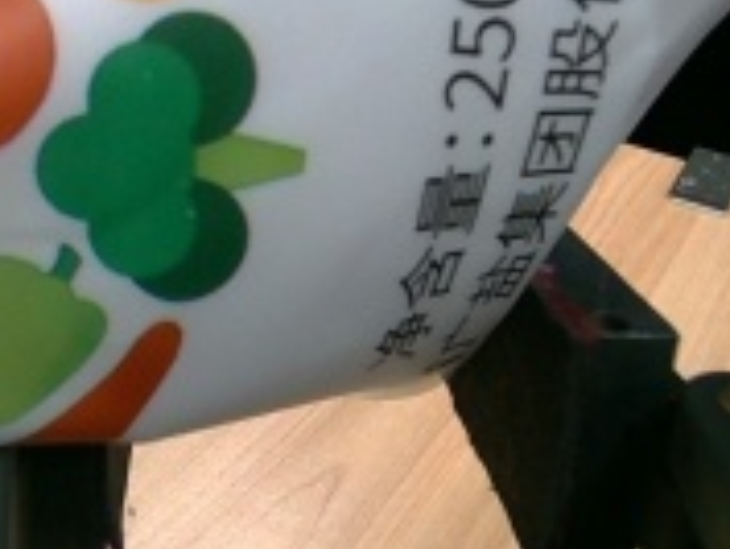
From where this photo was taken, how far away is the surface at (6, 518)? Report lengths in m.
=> It's about 0.054 meters away.
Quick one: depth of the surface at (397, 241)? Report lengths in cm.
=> Close to 6.4 centimeters.
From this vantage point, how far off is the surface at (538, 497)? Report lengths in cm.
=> About 8.3 centimeters.
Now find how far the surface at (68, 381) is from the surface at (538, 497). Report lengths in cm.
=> Roughly 4.3 centimeters.
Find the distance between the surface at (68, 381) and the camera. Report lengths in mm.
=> The depth is 60 millimeters.
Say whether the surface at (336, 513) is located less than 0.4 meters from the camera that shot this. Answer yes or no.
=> Yes
